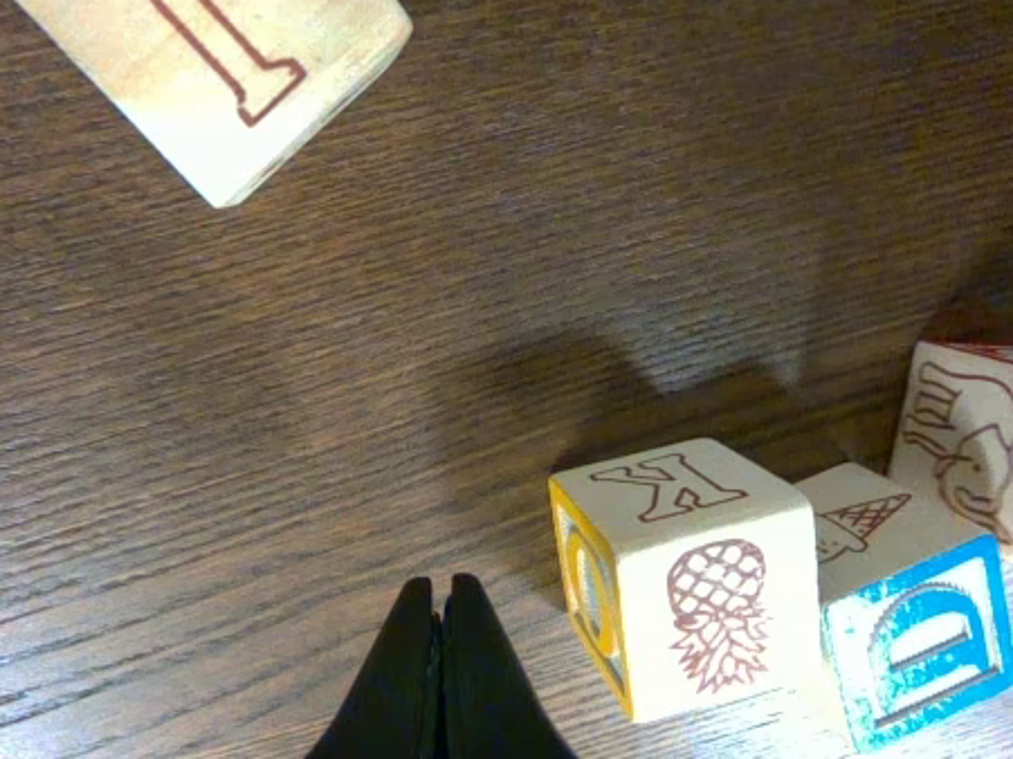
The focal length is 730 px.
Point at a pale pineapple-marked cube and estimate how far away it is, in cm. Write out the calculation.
Location: (683, 526)
Edges: (662, 447), (722, 701)
Apparent size = √((722 − 662)² + (701 − 447)²) = 261 px
True size ≈ 4.0 cm
Distance from the camera = focal length × true size / apparent size = 730 × 4.0 / 261 = 11.2 cm
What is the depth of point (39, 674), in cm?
12.0
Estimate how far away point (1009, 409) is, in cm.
11.3
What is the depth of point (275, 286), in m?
0.113
